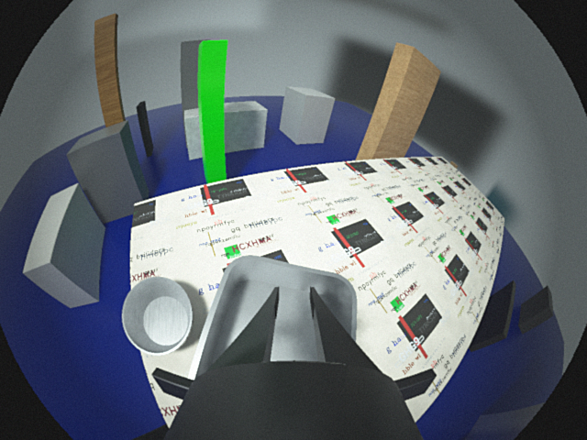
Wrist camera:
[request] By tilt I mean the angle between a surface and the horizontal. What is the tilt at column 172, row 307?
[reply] 0 degrees
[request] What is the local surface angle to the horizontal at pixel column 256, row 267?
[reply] 90 degrees
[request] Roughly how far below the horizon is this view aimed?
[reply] 47 degrees
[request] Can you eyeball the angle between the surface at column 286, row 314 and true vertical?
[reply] 90 degrees
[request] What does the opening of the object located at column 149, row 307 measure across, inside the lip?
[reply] 11.0 cm
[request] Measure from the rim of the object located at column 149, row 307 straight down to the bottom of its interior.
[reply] 3.6 cm
